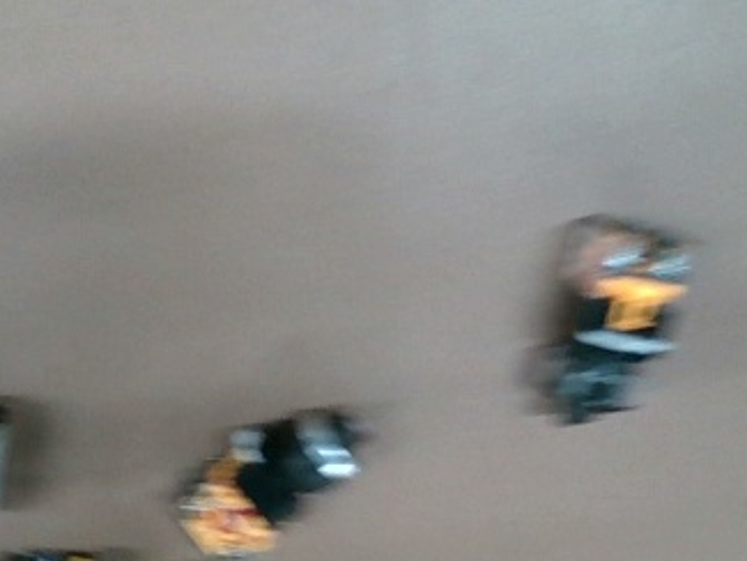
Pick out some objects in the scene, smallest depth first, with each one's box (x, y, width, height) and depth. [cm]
- black toy figure: [547, 216, 143, 207]; 30.7 cm
- black toy figure: [179, 409, 184, 147]; 34.3 cm

